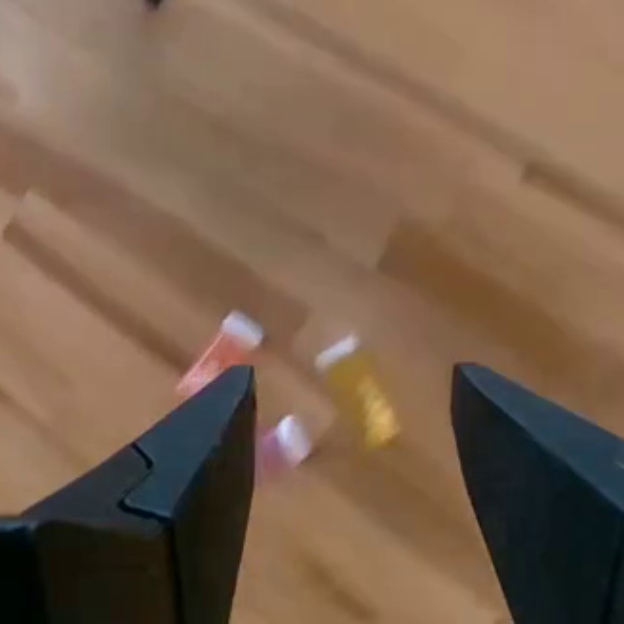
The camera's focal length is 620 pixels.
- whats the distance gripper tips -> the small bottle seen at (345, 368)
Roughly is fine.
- Around 28 centimetres to the small bottle seen at (345, 368).
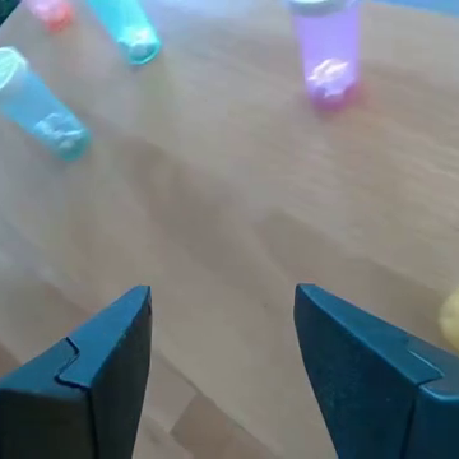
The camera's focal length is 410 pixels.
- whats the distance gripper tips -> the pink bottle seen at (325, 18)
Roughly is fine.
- Around 10 centimetres to the pink bottle seen at (325, 18).
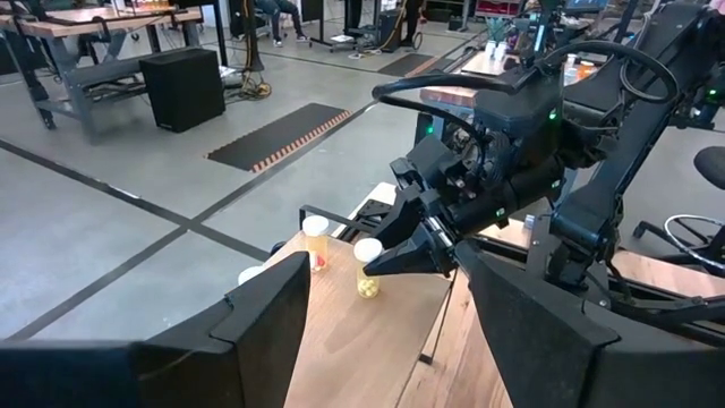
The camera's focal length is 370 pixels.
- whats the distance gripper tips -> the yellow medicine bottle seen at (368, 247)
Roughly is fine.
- Around 26 centimetres to the yellow medicine bottle seen at (368, 247).
